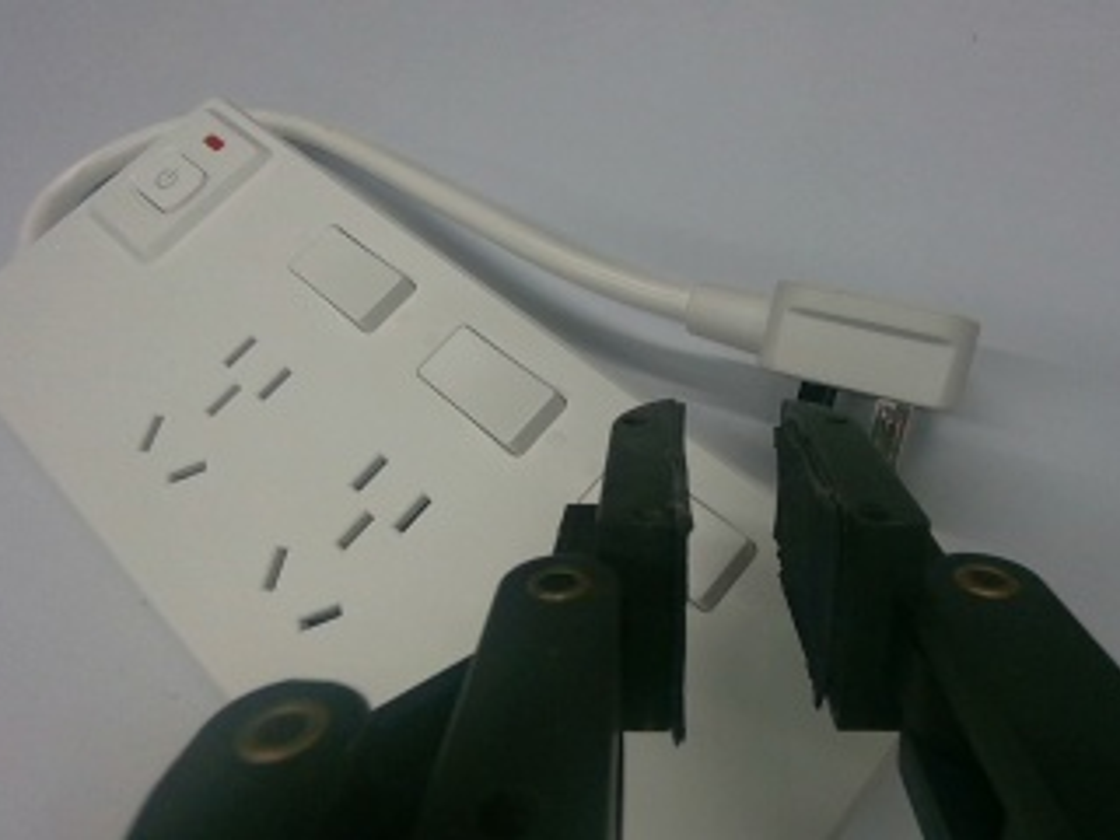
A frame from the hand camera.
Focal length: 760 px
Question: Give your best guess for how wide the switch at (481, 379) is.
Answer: 0.5 in

